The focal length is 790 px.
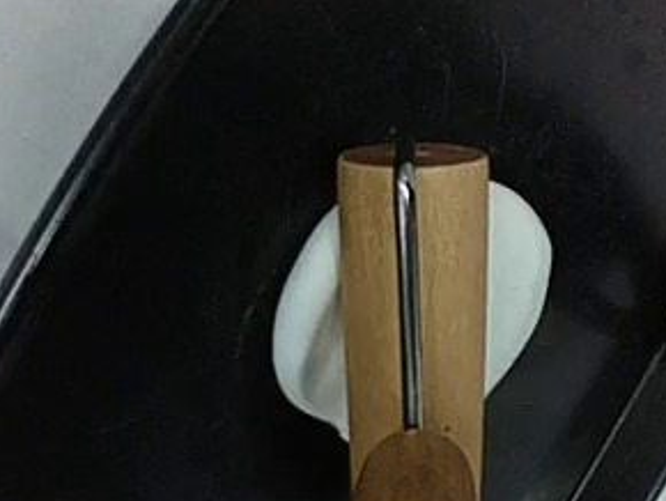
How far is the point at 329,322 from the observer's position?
7.12 inches

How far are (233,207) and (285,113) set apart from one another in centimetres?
2.2

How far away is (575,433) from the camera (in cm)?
25.9

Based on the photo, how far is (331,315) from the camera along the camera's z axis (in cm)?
18.0

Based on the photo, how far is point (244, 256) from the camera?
16.6cm

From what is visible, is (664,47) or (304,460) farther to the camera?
(664,47)

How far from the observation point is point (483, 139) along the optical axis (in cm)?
19.8

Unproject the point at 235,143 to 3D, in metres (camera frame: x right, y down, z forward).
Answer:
(-0.020, -0.022, 0.158)

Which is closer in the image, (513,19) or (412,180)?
(412,180)

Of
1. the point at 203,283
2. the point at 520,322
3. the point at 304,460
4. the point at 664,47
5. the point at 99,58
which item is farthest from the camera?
the point at 664,47

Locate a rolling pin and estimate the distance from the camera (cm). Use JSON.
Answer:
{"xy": [409, 320], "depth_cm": 14.4}

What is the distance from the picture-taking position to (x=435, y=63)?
7.16 inches

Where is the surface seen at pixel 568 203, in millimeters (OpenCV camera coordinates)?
(68, -15, 224)

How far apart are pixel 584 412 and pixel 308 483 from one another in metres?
0.114

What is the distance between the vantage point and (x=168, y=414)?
6.49 inches

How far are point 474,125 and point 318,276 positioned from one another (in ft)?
0.186

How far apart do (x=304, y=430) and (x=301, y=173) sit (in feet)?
0.206

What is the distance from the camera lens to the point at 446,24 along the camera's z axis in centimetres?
18.1
